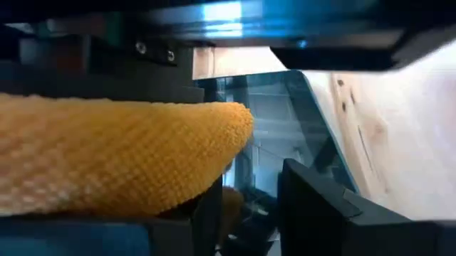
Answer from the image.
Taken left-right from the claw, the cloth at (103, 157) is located 3.8cm left.
